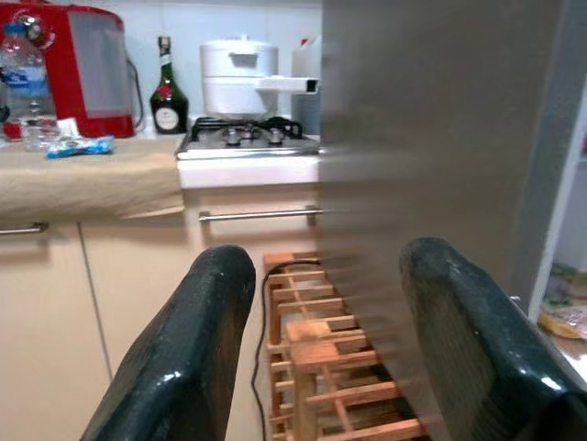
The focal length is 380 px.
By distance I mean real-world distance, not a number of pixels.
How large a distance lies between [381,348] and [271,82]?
0.611 m

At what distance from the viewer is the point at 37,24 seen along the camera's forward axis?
72.5cm

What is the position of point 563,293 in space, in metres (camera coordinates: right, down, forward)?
(0.298, 0.080, 0.411)

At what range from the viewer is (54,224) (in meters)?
0.572

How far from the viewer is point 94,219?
578 mm

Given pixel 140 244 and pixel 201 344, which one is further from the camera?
pixel 140 244

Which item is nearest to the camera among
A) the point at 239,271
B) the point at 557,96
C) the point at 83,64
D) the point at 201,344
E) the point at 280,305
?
the point at 201,344

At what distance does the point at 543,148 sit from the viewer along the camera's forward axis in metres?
0.193

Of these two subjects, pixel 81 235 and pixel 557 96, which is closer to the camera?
pixel 557 96

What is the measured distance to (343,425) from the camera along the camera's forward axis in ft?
1.086

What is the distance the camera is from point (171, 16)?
0.915 meters

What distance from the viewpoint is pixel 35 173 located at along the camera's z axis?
0.538 m

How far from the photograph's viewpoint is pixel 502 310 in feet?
0.216

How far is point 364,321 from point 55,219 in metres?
0.482

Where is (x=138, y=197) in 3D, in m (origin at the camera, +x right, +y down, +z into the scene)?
(-0.242, -0.037, 0.565)

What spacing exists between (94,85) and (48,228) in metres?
0.390

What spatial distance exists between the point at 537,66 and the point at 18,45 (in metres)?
0.817

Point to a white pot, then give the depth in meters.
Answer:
(239, 79), 0.820 meters
